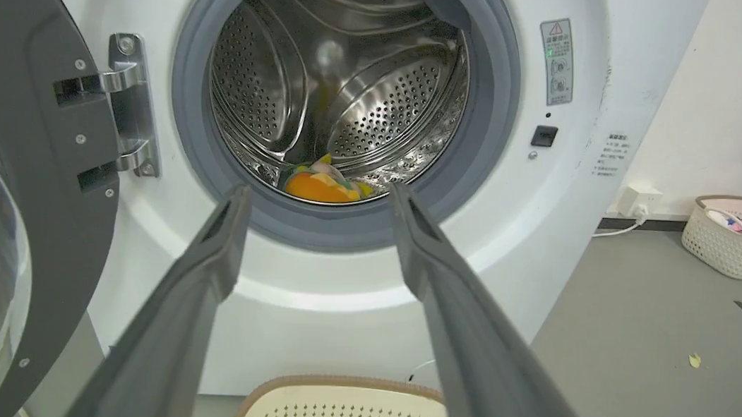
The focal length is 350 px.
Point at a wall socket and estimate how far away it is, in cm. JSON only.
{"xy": [639, 195], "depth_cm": 99.3}
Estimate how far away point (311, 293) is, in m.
0.446
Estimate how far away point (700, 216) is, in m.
0.964
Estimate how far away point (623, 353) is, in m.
0.678
